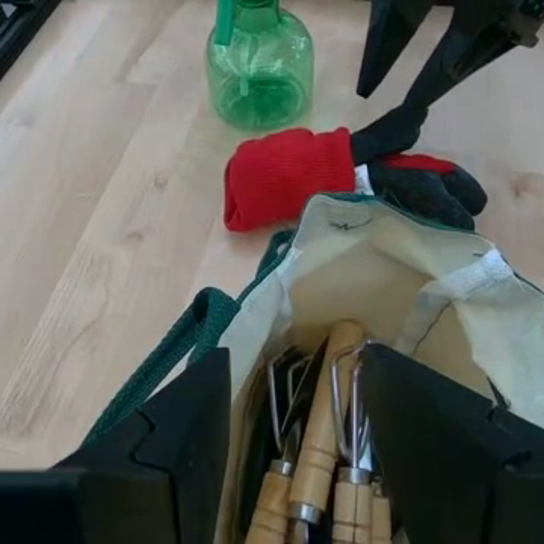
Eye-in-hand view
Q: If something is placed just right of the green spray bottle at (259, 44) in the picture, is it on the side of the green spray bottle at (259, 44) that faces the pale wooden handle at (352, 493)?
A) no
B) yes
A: B
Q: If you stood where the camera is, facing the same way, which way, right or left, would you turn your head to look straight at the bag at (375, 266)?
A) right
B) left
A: A
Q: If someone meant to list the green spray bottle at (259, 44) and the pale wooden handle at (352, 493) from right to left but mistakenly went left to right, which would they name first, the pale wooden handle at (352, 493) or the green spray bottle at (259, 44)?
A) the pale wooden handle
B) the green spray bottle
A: B
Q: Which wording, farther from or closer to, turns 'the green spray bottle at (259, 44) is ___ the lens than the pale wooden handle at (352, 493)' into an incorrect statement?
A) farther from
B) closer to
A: B
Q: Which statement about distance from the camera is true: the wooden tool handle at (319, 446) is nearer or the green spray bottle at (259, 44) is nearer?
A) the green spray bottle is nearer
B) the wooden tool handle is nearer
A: B
